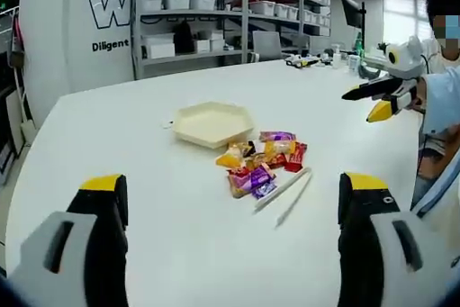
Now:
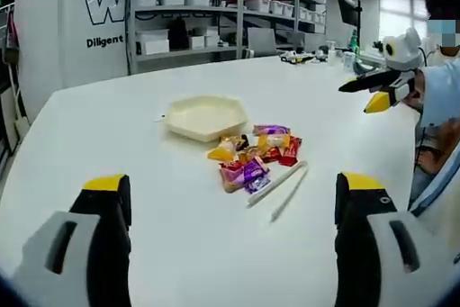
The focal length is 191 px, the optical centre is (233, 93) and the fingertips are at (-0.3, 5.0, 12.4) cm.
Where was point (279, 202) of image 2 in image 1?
[285, 207]
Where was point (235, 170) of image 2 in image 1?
[242, 177]
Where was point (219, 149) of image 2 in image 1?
[226, 156]
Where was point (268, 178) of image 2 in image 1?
[274, 184]
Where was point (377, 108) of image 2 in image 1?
[379, 117]
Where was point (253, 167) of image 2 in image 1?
[260, 173]
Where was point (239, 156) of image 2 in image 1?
[246, 162]
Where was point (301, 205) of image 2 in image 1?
[305, 210]
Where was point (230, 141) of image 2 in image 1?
[237, 148]
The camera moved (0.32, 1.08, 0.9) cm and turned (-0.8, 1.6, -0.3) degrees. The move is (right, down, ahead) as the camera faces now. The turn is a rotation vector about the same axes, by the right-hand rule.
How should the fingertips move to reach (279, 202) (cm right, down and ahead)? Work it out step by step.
Same point in image 1: (285, 207)
Lens distortion: too large to triangulate
Estimated depth: about 24.8 cm
Right of the camera: about 7.0 cm
Down from the camera: about 16.5 cm
Offset = (right, down, depth) - fingertips = (7.0, 16.5, 24.8) - (-0.3, 5.0, 12.4) = (7.3, 11.5, 12.4) cm
Between the fingers? no
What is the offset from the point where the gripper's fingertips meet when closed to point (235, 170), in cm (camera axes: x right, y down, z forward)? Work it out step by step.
Same point in image 1: (242, 177)
Lens distortion: small
Corrected for the turn = (242, 177) rotated by (0.8, -1.6, 0.3) degrees = (236, 174)
Disparity in y = 174 - 170 = 4 px, too small to triangulate
Estimated depth: about 30.0 cm
Right of the camera: about 0.4 cm
Down from the camera: about 12.9 cm
Offset = (right, down, depth) - fingertips = (0.4, 12.9, 30.0) - (-0.3, 5.0, 12.4) = (0.7, 7.9, 17.6) cm
Between the fingers? no
